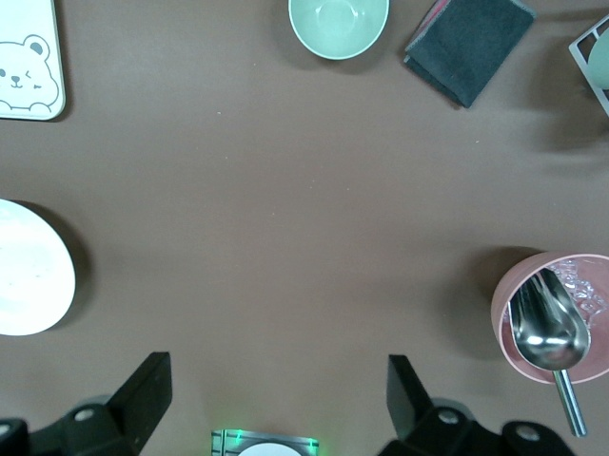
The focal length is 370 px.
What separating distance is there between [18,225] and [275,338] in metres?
0.434

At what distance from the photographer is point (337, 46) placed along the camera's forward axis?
0.480 m

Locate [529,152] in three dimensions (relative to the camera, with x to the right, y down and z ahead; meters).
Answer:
(0.321, -0.111, 0.526)

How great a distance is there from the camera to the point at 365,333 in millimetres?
606

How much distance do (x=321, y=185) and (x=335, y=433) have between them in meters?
0.448

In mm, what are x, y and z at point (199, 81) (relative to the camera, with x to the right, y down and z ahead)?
(-150, -207, 510)

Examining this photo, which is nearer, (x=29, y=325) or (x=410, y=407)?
(x=410, y=407)

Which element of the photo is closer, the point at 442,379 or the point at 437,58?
the point at 437,58

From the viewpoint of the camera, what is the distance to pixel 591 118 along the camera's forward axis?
0.513 meters

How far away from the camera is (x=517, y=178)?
53.6 cm

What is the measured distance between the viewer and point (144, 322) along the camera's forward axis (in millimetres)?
609

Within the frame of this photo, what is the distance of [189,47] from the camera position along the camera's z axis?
0.499 metres

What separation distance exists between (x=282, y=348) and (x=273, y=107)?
38.3 cm

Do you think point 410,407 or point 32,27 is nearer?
point 410,407

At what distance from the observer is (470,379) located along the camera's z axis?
24.57 inches

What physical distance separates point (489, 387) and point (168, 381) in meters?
0.638

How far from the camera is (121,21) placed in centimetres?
49.3

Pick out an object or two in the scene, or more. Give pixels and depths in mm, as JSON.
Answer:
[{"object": "white plate", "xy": [24, 272], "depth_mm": 581}]
